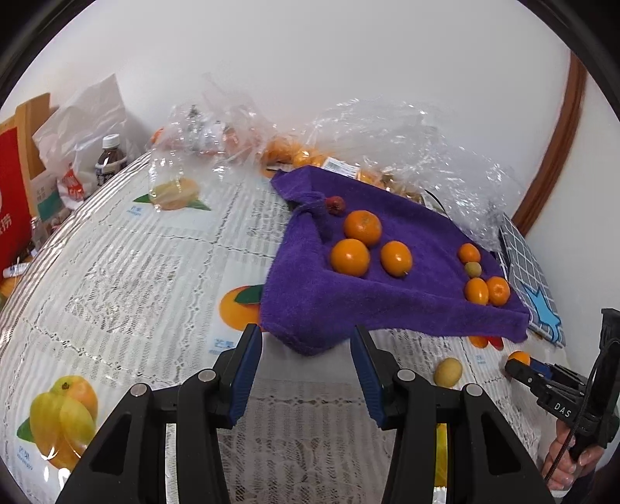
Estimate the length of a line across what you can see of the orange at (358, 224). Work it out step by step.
Actual size ≈ 4.1 cm
Endpoints: (345, 219), (381, 234)
Apparent size = sqrt((381 - 345)^2 + (234 - 219)^2) = 39 px
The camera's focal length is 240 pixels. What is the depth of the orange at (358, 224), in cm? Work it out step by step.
Distance from the camera = focal length * actual size / apparent size = 240 * 4.1 / 39 = 25.2 cm
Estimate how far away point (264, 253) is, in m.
0.20
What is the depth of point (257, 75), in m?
0.34
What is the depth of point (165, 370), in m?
0.11
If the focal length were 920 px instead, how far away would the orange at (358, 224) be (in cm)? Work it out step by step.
Distance from the camera = focal length * actual size / apparent size = 920 * 4.1 / 39 = 96.7 cm
